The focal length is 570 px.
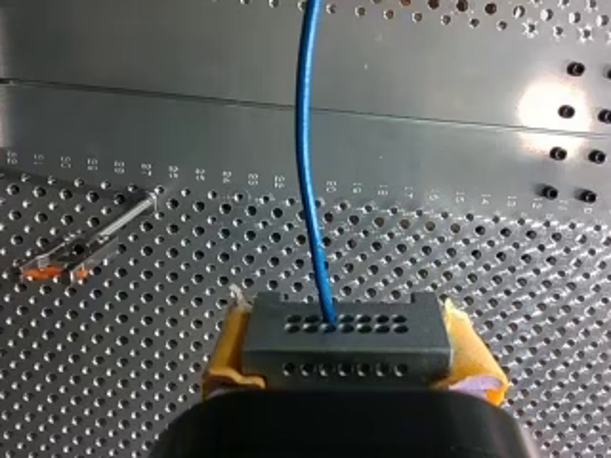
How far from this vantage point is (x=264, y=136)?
0.432 meters

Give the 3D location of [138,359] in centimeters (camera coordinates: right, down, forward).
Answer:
(-13.9, 11.0, 48.8)

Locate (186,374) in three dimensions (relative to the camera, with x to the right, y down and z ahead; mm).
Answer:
(-102, 125, 495)

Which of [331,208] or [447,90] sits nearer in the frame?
[447,90]

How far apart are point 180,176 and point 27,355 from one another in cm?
20.6

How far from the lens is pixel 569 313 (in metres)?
0.461

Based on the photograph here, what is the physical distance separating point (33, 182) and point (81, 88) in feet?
0.266

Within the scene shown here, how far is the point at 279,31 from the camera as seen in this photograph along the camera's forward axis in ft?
1.348

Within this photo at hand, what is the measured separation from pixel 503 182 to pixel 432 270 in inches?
3.44

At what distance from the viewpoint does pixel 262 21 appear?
410mm

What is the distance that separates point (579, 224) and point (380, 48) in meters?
0.205

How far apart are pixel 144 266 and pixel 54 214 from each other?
0.252 ft

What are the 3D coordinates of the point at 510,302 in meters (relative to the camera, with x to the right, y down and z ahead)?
(0.168, 0.060, 0.460)

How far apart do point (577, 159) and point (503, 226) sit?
0.240 ft

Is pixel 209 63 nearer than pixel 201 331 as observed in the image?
Yes

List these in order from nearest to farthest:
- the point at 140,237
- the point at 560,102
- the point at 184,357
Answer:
the point at 560,102 → the point at 140,237 → the point at 184,357

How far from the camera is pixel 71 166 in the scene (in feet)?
1.461

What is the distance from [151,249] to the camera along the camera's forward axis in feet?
1.521

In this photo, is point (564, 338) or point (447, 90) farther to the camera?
point (564, 338)

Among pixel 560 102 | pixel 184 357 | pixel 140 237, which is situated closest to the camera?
pixel 560 102

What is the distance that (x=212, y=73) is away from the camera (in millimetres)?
421

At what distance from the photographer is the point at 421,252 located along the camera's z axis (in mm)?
452

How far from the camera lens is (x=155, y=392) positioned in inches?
19.54
